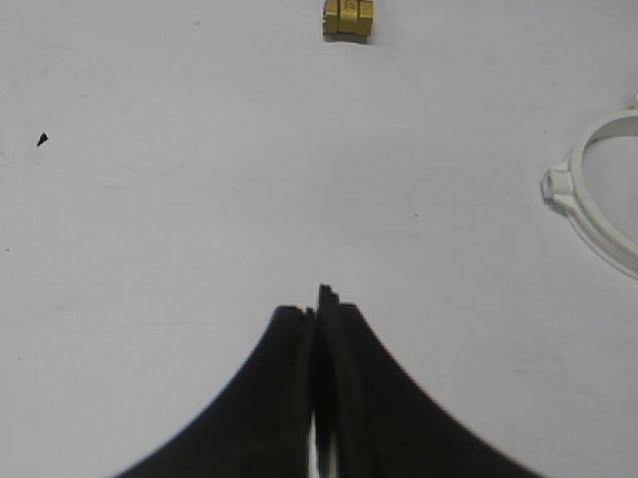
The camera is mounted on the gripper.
viewer distance to the surface at (x=555, y=171) (centimetres) ... 37.9
the surface at (x=374, y=361) depth (from camera) (centimetres) ... 9.9
the surface at (x=529, y=269) camera range (centimetres) ... 35.9
the surface at (x=422, y=93) camera range (centimetres) ... 42.1
